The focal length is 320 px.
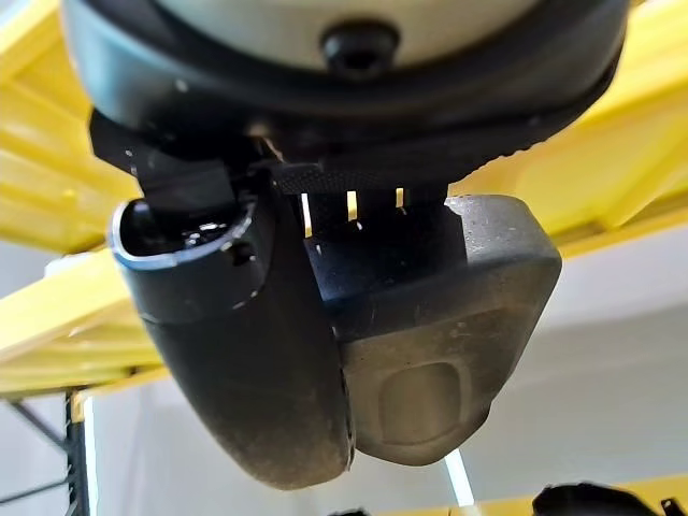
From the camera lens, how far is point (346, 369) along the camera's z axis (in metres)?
0.093

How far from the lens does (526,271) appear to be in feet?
0.284

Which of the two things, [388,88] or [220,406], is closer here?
[388,88]

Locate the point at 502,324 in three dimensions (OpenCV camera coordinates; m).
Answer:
(0.046, 0.016, 0.092)

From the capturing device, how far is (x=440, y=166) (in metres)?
0.064

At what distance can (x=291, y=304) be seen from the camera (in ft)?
0.228

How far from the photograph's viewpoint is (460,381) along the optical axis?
0.102 metres

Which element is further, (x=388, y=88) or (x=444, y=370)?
(x=444, y=370)

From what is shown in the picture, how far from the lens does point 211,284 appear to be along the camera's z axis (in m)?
0.062

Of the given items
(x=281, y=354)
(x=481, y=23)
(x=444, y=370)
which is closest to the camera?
(x=481, y=23)

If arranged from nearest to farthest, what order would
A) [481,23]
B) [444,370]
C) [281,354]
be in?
1. [481,23]
2. [281,354]
3. [444,370]

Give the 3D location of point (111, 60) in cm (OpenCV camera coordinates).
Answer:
(-3.4, -3.0, 4.7)

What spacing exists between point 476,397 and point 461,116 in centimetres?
9.1

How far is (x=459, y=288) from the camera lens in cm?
8.5

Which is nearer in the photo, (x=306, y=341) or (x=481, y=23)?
(x=481, y=23)

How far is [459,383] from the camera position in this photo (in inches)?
4.03

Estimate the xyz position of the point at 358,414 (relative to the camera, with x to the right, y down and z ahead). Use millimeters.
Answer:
(5, 47, 104)

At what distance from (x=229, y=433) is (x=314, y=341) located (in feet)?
0.113

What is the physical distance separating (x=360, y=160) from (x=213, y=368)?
0.054 meters

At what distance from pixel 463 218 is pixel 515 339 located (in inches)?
1.55

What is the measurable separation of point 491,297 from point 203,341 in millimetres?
72

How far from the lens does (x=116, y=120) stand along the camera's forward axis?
5.5cm

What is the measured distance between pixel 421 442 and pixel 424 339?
4.8cm
